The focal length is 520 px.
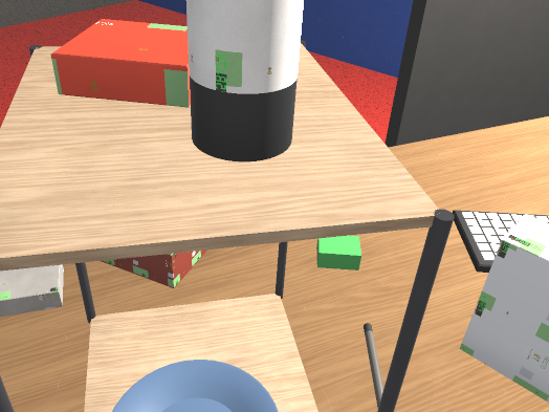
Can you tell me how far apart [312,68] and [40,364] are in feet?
1.363

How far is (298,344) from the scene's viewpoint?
1.941 feet

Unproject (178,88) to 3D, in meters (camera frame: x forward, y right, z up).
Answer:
(0.334, -0.062, 0.076)

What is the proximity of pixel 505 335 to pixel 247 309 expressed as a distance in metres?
0.284

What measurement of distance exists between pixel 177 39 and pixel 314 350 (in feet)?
1.224

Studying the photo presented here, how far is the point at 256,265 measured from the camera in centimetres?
69.7

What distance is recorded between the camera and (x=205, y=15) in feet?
0.813

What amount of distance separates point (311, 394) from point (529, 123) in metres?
0.863

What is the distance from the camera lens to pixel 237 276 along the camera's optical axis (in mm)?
678

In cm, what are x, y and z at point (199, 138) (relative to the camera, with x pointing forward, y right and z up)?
(29.2, -4.2, 3.8)

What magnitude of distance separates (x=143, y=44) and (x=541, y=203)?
74.0 cm

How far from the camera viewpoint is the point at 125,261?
66.4 centimetres

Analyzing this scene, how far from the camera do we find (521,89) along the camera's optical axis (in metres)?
1.862

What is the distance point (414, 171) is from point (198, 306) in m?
0.490

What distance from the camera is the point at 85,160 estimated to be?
0.280m

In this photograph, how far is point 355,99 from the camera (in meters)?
2.784

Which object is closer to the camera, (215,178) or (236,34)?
(236,34)

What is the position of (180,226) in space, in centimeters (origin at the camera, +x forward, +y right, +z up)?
(23.7, -4.3, -1.0)

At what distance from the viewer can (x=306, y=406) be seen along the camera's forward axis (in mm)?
520
